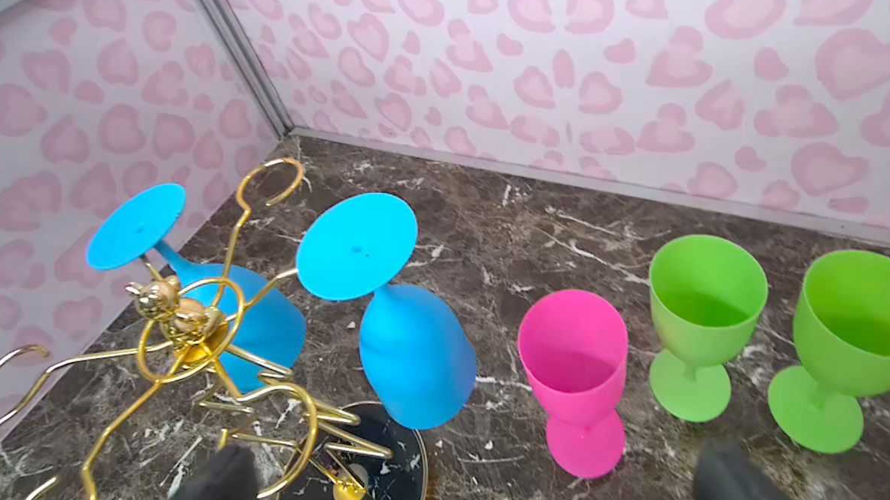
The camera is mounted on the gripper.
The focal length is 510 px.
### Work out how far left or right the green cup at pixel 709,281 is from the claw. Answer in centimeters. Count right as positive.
20.9

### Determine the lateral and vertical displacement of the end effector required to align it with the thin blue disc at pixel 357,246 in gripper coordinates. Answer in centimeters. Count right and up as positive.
[-6.7, -8.6]

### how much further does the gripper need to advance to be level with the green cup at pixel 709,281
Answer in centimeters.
28.9

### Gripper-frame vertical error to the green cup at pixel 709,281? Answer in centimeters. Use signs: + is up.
-18.0

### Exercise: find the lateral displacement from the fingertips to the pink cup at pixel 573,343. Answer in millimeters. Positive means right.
91

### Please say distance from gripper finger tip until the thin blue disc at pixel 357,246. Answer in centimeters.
22.7

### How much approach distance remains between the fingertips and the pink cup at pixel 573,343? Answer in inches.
10.4

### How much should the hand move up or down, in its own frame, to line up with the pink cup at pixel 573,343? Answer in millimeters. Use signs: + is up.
-221

